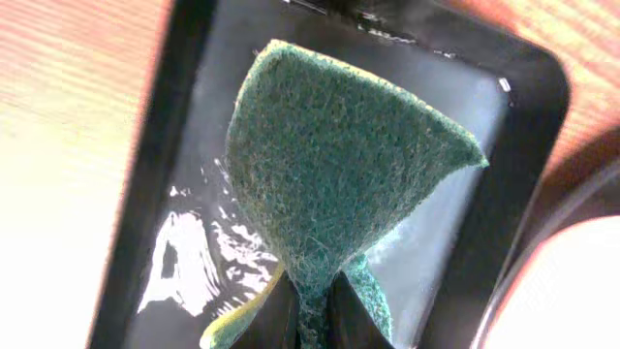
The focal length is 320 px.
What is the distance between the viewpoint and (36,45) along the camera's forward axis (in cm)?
15.1

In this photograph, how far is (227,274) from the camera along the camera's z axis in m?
0.181

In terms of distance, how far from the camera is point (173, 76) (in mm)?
158

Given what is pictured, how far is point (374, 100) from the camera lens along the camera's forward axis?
77mm

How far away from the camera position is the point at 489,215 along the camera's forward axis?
17.9 centimetres

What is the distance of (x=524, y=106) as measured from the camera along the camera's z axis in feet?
0.582

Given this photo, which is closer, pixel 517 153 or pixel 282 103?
pixel 282 103

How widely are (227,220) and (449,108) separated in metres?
0.144

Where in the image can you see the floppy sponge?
(338, 166)

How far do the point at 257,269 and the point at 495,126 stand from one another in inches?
6.50

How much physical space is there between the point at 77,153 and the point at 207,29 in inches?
3.66

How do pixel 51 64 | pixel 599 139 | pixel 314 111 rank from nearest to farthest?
pixel 314 111
pixel 51 64
pixel 599 139

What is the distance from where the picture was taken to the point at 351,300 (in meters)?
0.072

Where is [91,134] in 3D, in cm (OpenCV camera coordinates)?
(-11.4, -2.1, 16.1)

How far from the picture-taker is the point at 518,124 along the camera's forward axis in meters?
0.177

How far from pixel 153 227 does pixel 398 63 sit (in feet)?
0.535

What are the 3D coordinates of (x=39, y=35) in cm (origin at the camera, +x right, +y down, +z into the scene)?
(-13.2, -6.8, 15.1)

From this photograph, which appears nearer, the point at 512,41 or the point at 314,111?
the point at 314,111
